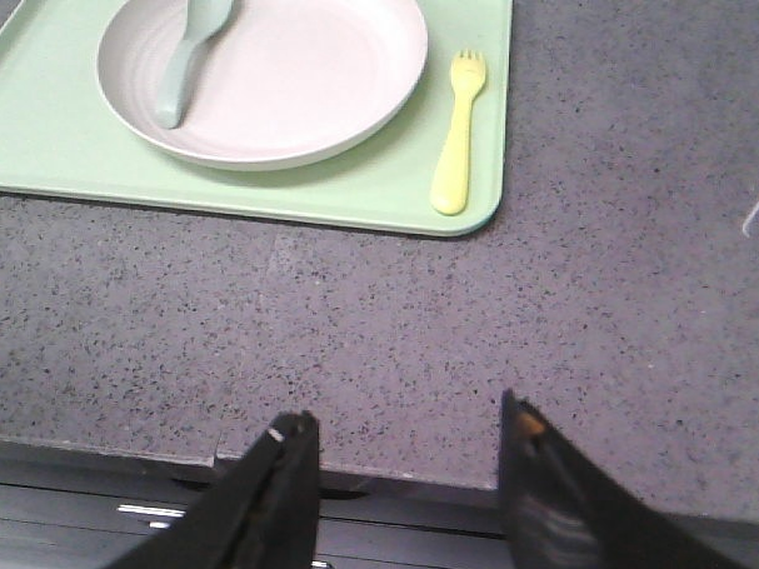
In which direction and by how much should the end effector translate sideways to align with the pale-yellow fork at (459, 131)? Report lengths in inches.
Right by 1.5 inches.
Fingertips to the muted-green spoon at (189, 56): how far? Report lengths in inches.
16.0 inches.
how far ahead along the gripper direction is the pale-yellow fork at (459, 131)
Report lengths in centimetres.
32.2 centimetres.
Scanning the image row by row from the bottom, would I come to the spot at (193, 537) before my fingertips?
Yes.
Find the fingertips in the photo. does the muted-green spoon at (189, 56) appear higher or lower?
Higher.
